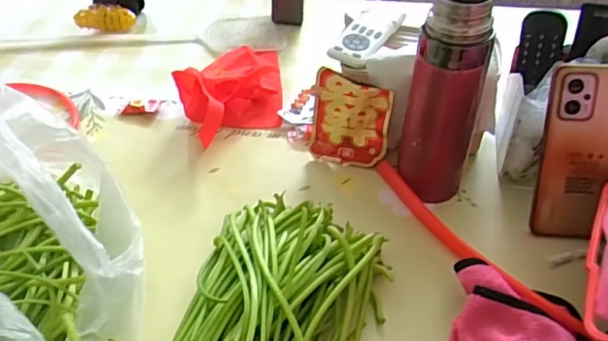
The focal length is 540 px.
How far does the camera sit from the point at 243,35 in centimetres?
82.9

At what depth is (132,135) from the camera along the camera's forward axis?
2.155 feet

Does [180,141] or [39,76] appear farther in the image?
[39,76]

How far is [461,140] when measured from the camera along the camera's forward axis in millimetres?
534

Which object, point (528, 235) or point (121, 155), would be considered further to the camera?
point (121, 155)

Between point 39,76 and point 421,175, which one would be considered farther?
point 39,76

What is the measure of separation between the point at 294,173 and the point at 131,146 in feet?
0.642

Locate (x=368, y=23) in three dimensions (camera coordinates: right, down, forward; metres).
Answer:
(0.074, -0.169, 0.622)

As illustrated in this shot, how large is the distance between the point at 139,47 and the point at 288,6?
0.233 metres

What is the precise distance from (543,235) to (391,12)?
0.306 metres

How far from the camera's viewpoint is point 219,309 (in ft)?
1.391

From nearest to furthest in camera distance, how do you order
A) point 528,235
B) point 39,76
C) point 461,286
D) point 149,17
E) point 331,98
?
1. point 461,286
2. point 528,235
3. point 331,98
4. point 39,76
5. point 149,17

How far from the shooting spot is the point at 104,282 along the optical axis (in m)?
0.342

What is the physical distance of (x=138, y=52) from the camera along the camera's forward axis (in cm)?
80.7

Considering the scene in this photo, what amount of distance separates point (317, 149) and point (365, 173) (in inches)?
2.46

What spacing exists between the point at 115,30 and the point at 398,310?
24.72 inches

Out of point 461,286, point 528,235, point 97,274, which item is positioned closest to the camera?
point 97,274

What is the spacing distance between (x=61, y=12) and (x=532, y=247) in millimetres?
763

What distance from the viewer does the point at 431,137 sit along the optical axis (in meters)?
0.524

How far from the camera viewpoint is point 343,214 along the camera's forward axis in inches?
22.01

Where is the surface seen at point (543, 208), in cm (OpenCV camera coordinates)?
(22.9, 3.7, 51.9)

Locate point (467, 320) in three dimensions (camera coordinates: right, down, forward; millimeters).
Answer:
(132, 121, 439)

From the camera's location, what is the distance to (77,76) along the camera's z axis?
75.7cm
